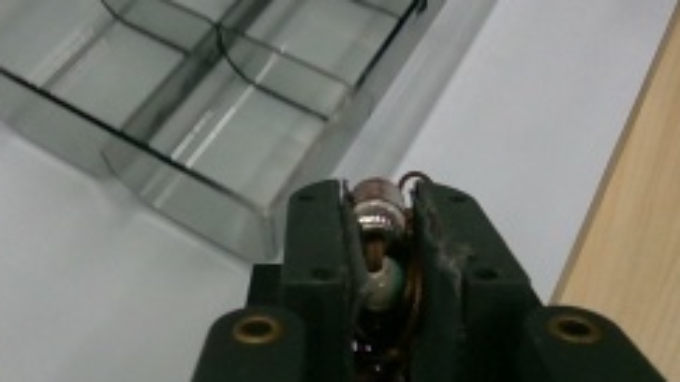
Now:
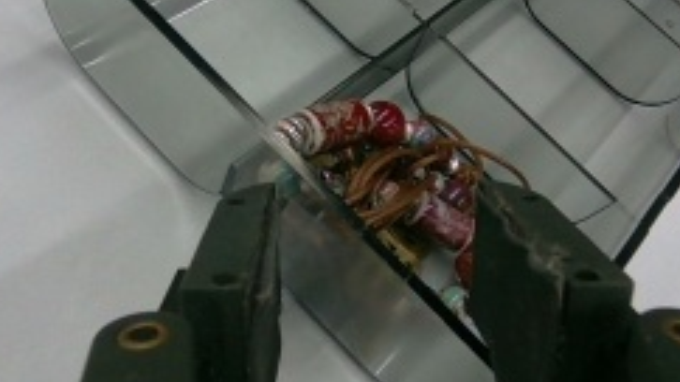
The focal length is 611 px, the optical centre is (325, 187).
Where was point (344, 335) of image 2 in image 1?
[213, 236]
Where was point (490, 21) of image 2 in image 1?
[294, 0]
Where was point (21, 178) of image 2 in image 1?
out of view
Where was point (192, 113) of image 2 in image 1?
[66, 128]
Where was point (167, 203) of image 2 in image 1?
[89, 194]
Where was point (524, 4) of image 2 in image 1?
out of view
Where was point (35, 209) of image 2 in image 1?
[8, 221]
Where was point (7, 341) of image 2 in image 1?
[9, 299]
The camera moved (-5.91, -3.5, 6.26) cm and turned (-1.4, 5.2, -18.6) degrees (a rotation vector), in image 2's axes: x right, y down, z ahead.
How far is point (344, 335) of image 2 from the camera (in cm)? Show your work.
In image 1: (213, 236)
Lens distortion: small
Corrected for the turn = (213, 236) rotated by (1.4, -5.2, 18.6) degrees = (148, 174)
Parallax in x = 148 - 344 = -196 px
Pixels from centre = 148 - 325 = -177 px
Depth = (focal length × move right - pixels from centre × move ahead) / parallax = (611 × (-5.91) - (-177) × 6.26) / (-196) = (-3611.01 - (-1108.02)) / (-196) = -2502.99 / (-196) = 12.8 cm
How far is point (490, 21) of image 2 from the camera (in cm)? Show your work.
In image 1: (294, 0)
Lens distortion: small
Corrected for the turn = (294, 0) rotated by (1.4, -5.2, 18.6) degrees = (303, -26)
Parallax in x = 303 - 490 = -187 px
Pixels from centre = 303 - 325 = -22 px
Depth = (focal length × move right - pixels from centre × move ahead) / parallax = (611 × (-5.91) - (-22) × 6.26) / (-187) = (-3611.01 - (-137.72)) / (-187) = -3473.29 / (-187) = 18.6 cm
